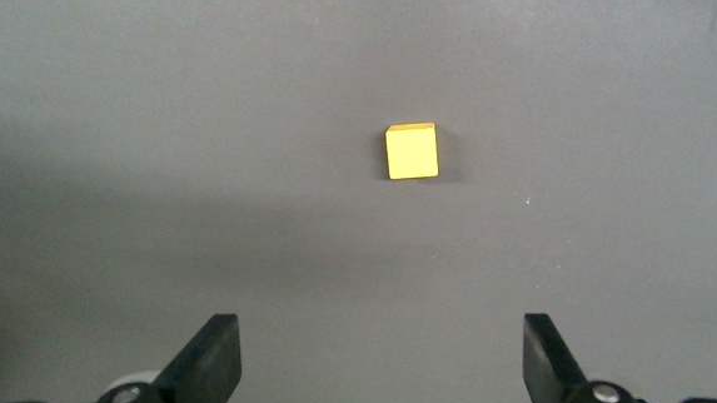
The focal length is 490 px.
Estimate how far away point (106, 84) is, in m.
0.550
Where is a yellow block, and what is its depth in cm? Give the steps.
Pixel: (409, 142)
Edges: (410, 125), (413, 177)
Apparent size = sqrt((413 - 410)**2 + (177 - 125)**2) = 52 px
Physical size ~ 5.4 cm
Distance = focal length * physical size / apparent size = 490 * 5.4 / 52 = 50.9 cm
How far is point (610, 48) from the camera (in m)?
0.519
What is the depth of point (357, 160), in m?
0.553
